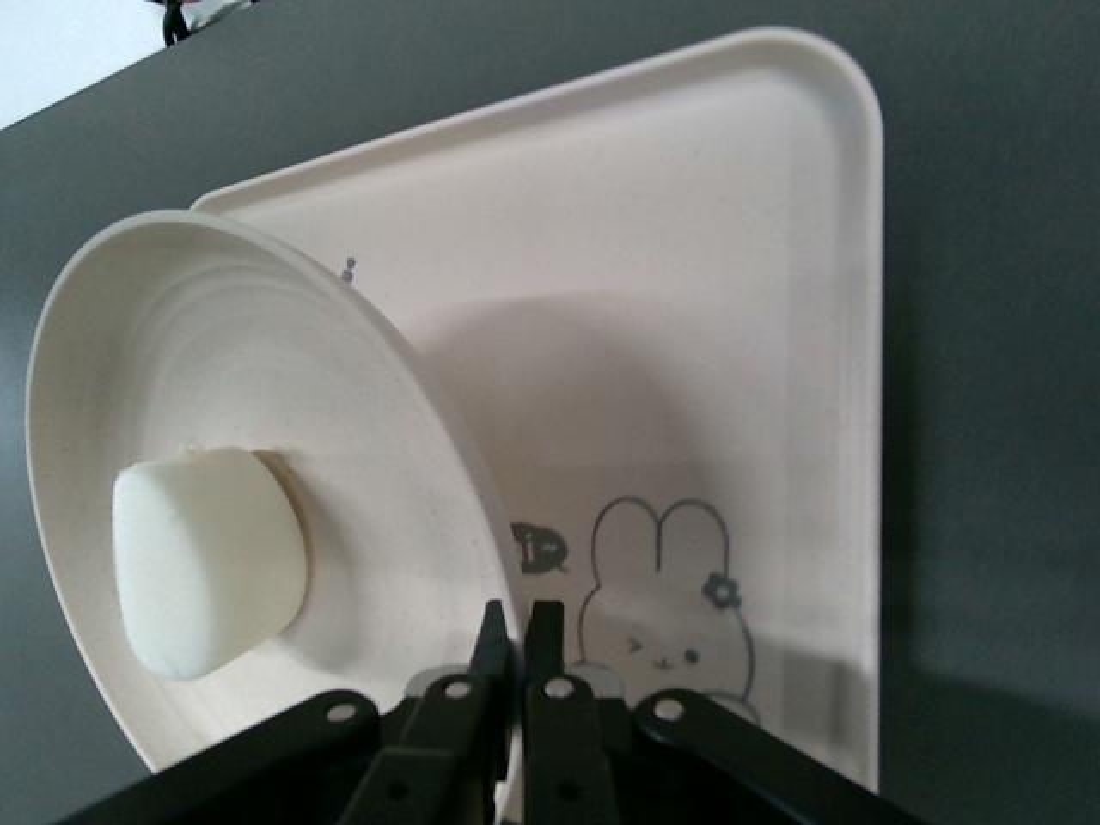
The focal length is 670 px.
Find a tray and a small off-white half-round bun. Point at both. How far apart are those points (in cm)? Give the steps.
Tray: at (628, 258), depth ≈ 20.0 cm
Small off-white half-round bun: at (203, 523), depth ≈ 18.1 cm
Gap in the image plane ≈ 14.1 cm
Depth gap = 20.0 - 18.1 = 1.9 cm
Distance = sqrt(gap in the image plane^2 + depth gap^2) = sqrt(14.1^2 + 1.9^2) = 14.2 cm
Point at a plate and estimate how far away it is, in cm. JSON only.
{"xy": [189, 334], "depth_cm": 19.1}
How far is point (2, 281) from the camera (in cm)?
41.9
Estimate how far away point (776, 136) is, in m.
0.178
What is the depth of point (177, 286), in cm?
17.9
